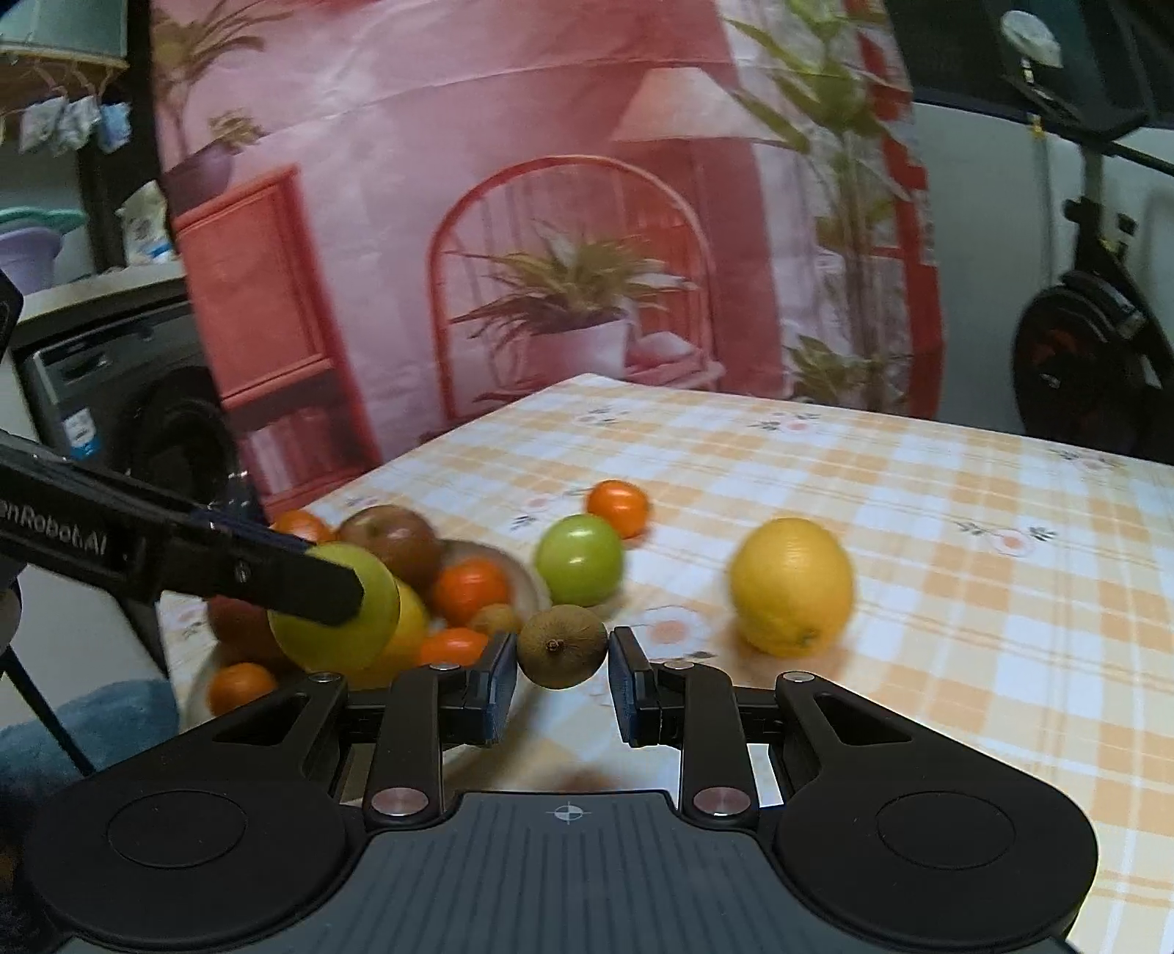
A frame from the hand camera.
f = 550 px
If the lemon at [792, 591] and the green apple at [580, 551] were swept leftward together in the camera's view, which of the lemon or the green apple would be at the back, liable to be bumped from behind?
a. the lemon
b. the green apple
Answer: a.
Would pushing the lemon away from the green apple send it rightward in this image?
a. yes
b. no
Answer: a.
